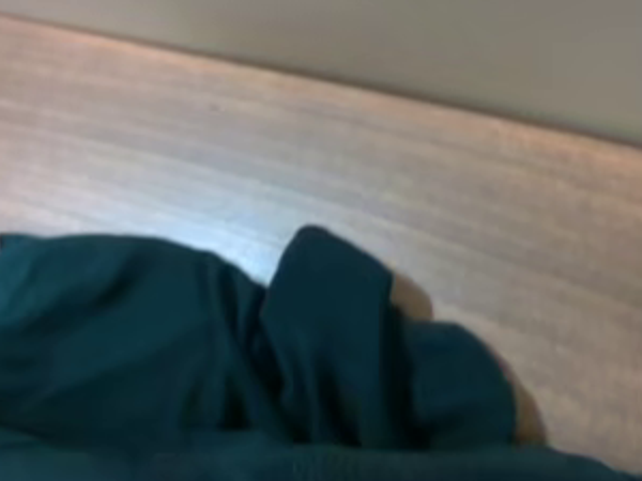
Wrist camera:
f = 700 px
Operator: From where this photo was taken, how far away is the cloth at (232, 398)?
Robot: Approx. 0.437m
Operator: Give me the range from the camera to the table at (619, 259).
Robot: Approx. 0.407m
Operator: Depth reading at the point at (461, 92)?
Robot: Approx. 0.480m
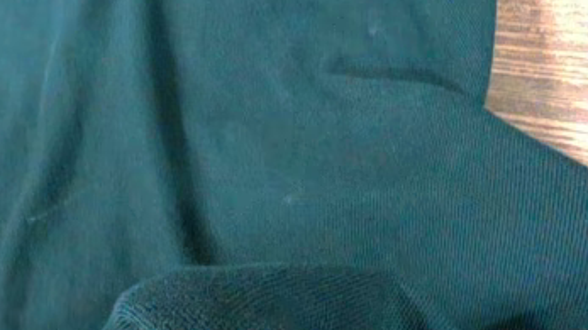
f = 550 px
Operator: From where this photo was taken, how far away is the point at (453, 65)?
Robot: Approx. 0.204m
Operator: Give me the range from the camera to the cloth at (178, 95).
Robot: Approx. 0.229m
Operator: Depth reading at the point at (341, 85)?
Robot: Approx. 0.210m
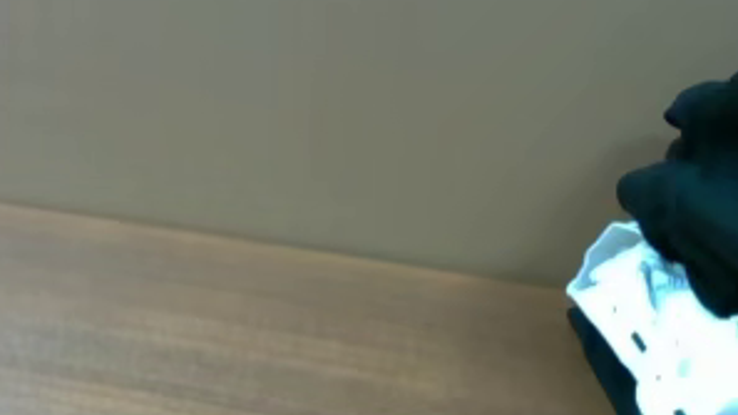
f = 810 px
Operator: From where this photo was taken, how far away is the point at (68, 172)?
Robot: Approx. 0.697m
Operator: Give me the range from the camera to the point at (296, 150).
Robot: Approx. 0.637m
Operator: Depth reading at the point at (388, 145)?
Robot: Approx. 0.616m
